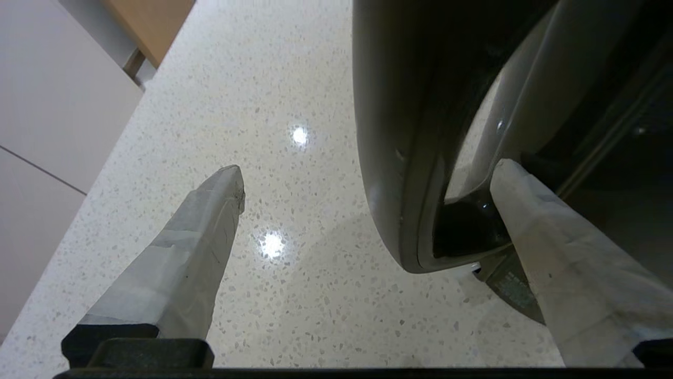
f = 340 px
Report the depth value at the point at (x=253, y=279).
About 24.0 cm from the camera.
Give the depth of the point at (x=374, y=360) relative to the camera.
20.2 cm.
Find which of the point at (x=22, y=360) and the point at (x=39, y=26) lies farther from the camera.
It's the point at (x=39, y=26).
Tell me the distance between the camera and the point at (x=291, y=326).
Somewhere near 22.0 cm.
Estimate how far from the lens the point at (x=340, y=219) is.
Close to 25.1 cm.
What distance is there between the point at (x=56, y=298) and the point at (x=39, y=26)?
Estimated: 108.5 cm.
